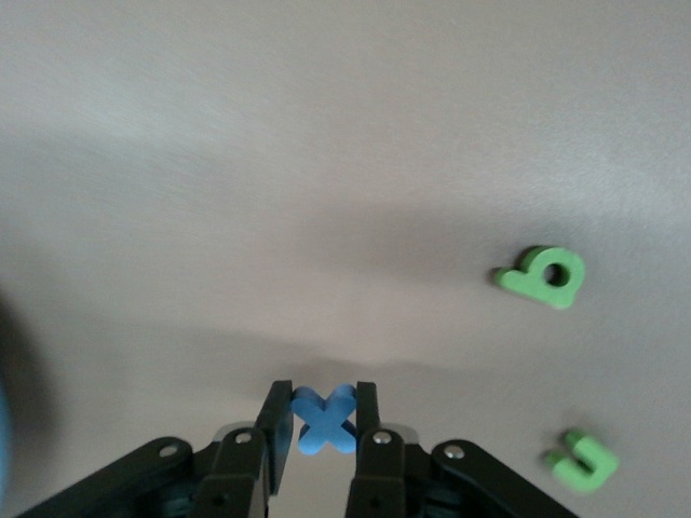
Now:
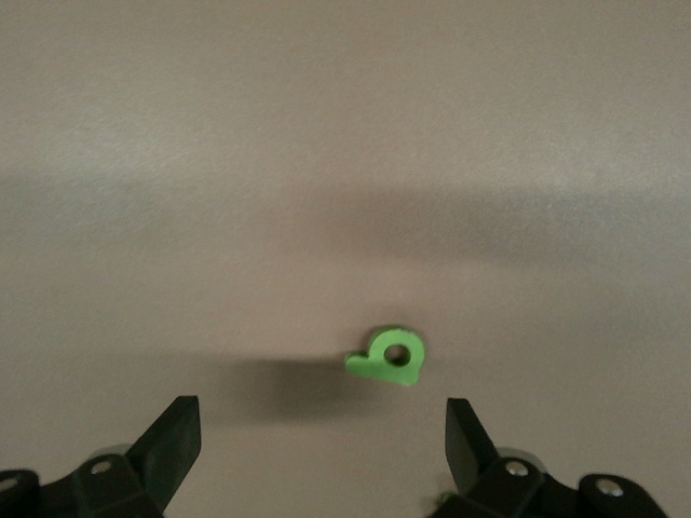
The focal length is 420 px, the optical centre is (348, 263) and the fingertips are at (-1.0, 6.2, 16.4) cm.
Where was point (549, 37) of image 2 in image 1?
out of view
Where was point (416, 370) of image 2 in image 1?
[572, 293]
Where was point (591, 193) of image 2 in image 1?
out of view
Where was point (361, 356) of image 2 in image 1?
[518, 273]
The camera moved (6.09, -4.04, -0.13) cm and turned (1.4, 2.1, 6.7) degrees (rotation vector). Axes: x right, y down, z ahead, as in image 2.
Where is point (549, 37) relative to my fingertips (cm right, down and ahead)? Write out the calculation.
Match in image 1: out of view, so can't triangulate
Estimated depth ≈ 16.9 cm
Right of the camera ≈ 8.2 cm
Down from the camera ≈ -9.2 cm
Offset = (right, down, depth) - fingertips = (8.2, -9.2, 16.9) - (-1.0, 6.2, 16.4) = (9.2, -15.4, 0.5) cm
Would the fingertips close on that exact spot? no
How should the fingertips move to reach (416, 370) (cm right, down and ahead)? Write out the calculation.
Match in image 1: (572, 293)
Lens distortion: small
Corrected for the turn = (572, 293) rotated by (-1.4, -2.1, -6.7) degrees = (555, 278)
Parallax in x = 555 - 416 = 139 px
Pixels from centre = 555 - 348 = 207 px
Depth = (focal length * move right - pixels from centre * move ahead) / parallax = (420 * 6.09 - 207 * (-0.13)) / 139 = (2557.8 - (-26.91)) / 139 = 2584.71 / 139 = 18.6 cm
Right of the camera = (x - centre x) * depth / focal length = (416 - 348) * 18.6 / 420 = 3.0 cm
Down from the camera = (y - centre y) * depth / focal length = (370 - 263) * 18.6 / 420 = 4.7 cm
Offset = (right, down, depth) - fingertips = (3.0, 4.7, 18.6) - (-1.0, 6.2, 16.4) = (4.0, -1.5, 2.2) cm
Would the fingertips close on that exact spot? no
